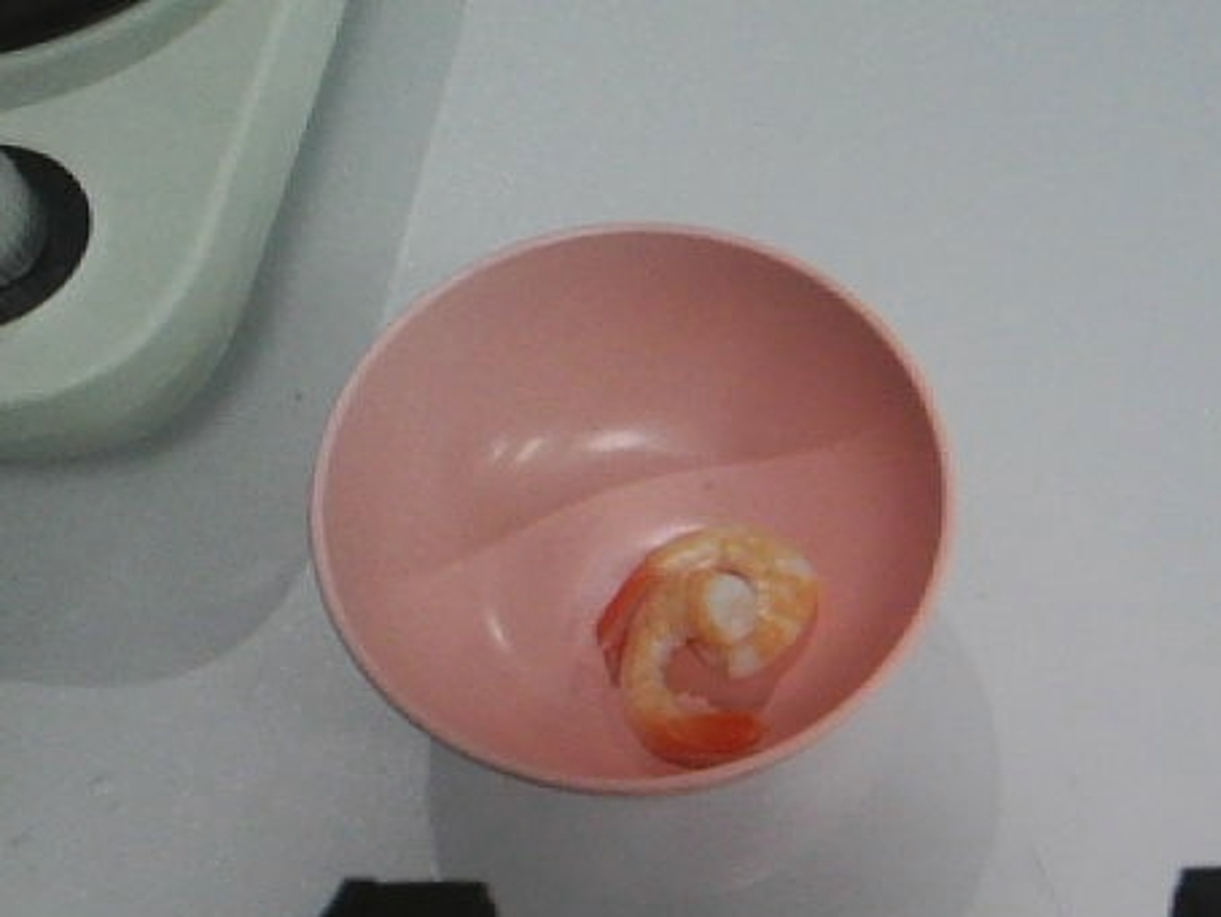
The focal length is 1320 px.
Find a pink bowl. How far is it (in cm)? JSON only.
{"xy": [606, 391], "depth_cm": 33.0}
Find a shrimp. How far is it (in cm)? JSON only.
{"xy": [730, 592], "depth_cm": 30.5}
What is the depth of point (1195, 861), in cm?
31.6
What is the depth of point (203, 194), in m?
0.305
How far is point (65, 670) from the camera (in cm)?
32.4
